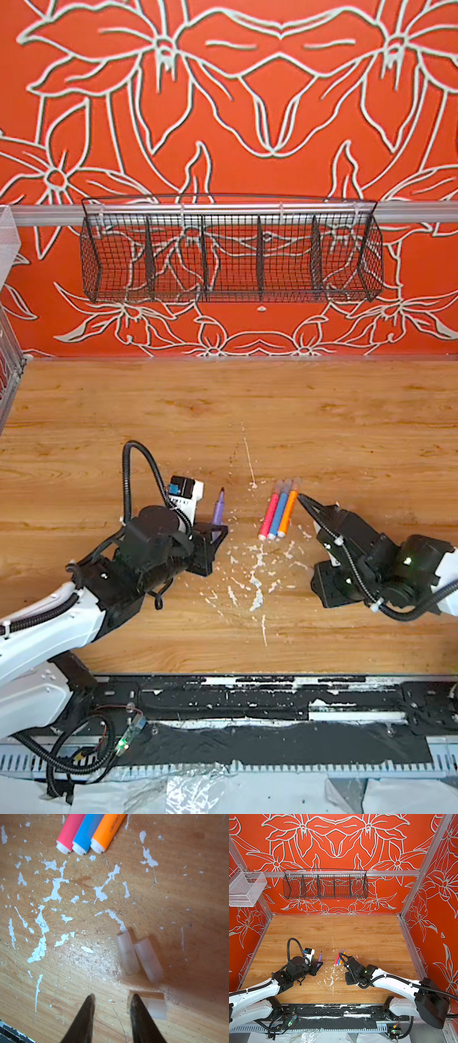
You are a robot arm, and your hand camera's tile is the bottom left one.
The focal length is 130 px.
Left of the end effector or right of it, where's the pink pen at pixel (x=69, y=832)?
To reach the pink pen at pixel (x=69, y=832), the hand has to go left.

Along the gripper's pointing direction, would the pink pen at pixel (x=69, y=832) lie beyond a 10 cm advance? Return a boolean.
False

